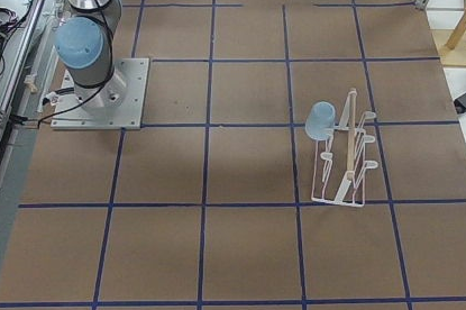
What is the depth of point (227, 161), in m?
1.125
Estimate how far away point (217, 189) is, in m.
1.085
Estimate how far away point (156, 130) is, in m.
1.177
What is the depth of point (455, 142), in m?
1.148
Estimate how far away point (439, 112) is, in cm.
119.1
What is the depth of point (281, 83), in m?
1.257
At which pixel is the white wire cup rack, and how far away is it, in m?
(339, 158), 1.116 m
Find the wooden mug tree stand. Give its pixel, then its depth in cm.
(459, 45), 140.0 cm
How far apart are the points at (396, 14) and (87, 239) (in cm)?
118.4
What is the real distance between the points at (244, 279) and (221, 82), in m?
0.582
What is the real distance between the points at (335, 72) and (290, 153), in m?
0.319
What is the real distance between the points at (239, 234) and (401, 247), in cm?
39.4
